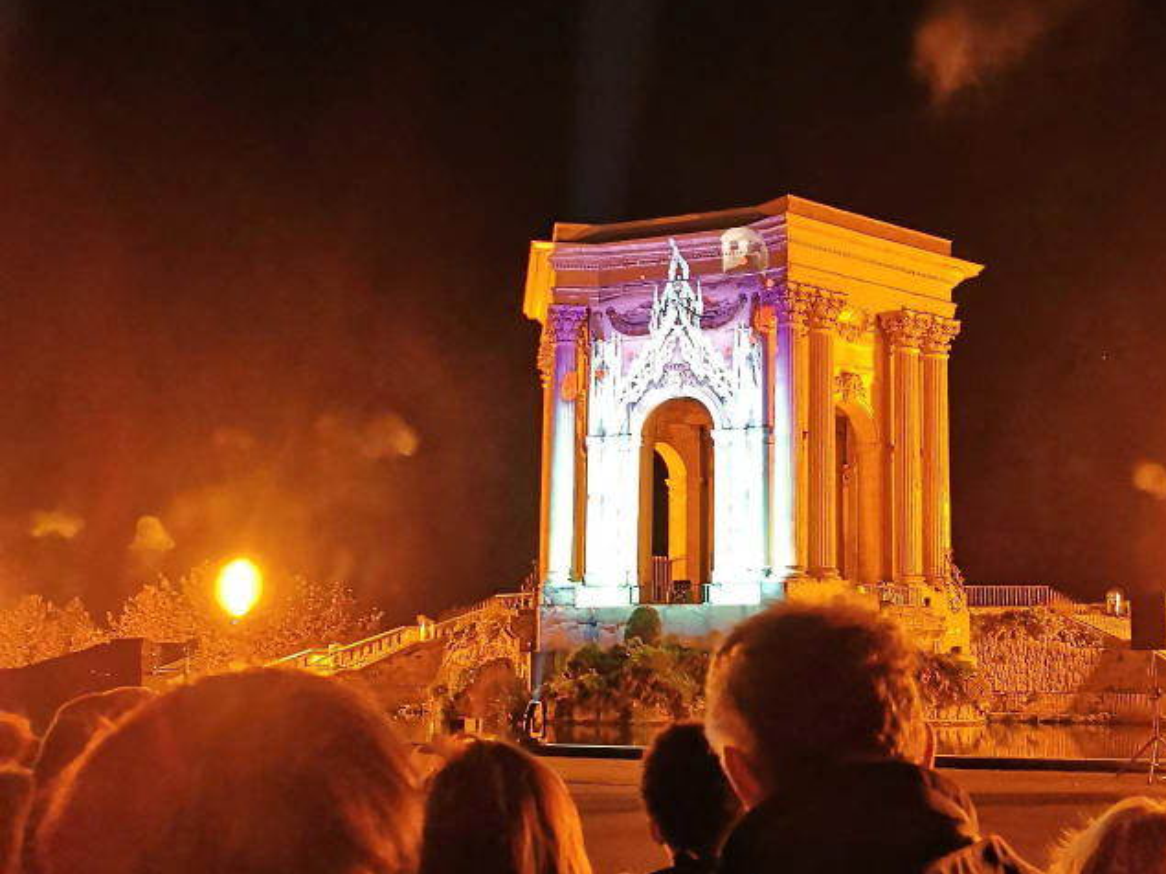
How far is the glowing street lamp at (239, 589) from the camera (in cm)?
782.0
